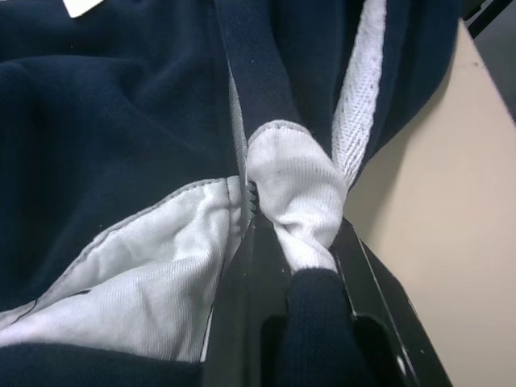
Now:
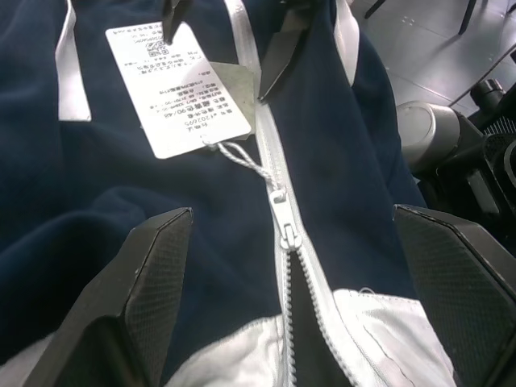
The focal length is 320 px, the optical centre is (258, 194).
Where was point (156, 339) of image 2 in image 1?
on the gripper
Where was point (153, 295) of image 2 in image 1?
on the gripper
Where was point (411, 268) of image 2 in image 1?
on the gripper
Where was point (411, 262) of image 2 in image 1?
on the gripper
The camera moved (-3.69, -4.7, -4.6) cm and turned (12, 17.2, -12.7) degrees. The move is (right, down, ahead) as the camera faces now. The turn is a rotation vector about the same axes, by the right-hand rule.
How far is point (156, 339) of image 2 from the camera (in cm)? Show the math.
In image 1: it moves with the camera, so can't triangulate
Depth ~ 7.1 cm
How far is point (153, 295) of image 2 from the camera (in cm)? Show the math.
In image 1: it moves with the camera, so can't triangulate
Depth ~ 7.0 cm
